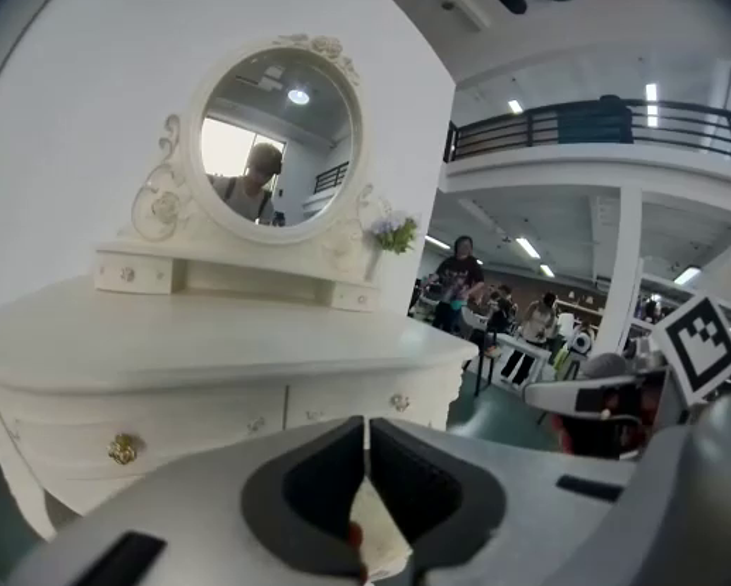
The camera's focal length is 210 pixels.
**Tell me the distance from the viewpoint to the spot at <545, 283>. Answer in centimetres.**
Looks like 457.8 cm.

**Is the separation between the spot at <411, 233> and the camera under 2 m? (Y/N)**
Y

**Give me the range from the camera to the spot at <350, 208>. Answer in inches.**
Its depth is about 26.1 in.

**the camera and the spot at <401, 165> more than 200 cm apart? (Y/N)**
N

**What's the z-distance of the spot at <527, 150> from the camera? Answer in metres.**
That's 1.923 m.

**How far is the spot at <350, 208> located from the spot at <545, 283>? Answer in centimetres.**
Best guess: 614.5 cm.

